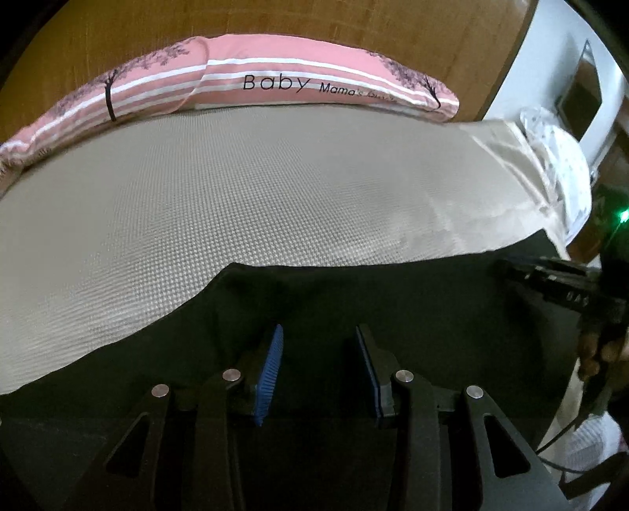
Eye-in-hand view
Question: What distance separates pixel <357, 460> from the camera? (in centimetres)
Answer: 9.2 cm

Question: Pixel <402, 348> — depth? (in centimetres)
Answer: 13.4 cm

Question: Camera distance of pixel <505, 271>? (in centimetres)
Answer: 17.6 cm

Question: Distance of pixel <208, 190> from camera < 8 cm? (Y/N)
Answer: N

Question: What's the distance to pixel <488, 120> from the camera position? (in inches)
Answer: 24.4 in

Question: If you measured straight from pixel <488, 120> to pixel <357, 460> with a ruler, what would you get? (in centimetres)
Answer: 105.9 cm

